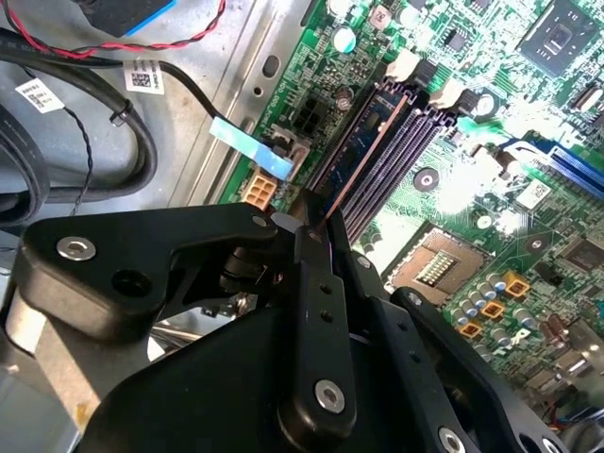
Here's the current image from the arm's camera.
Locate the ram with one point. It may not be in the frame, in which case answer "unknown".
(367, 141)

